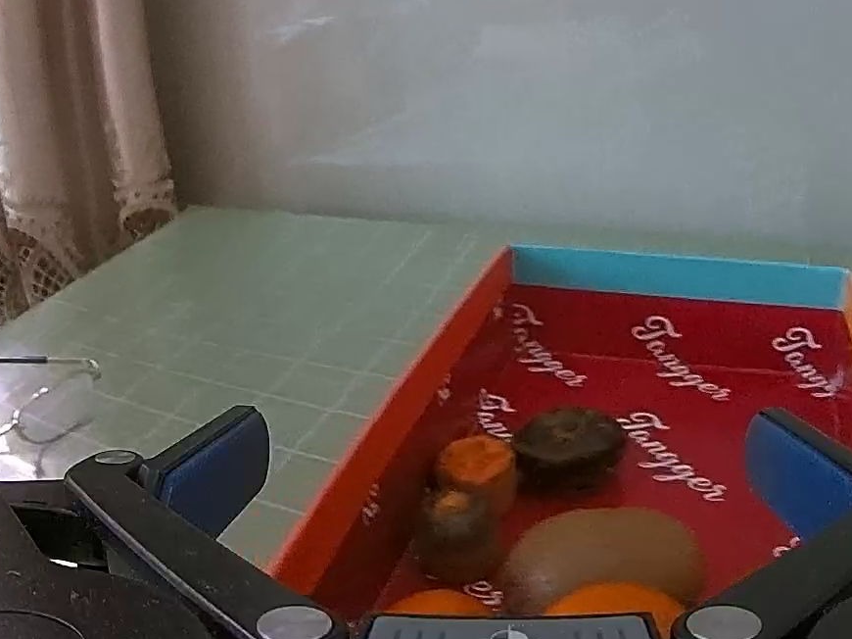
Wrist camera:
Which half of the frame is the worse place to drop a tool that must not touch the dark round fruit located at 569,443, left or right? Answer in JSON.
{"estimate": "right"}
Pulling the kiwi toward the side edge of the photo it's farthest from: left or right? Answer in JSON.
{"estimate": "left"}
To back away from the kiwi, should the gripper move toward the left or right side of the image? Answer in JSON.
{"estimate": "left"}
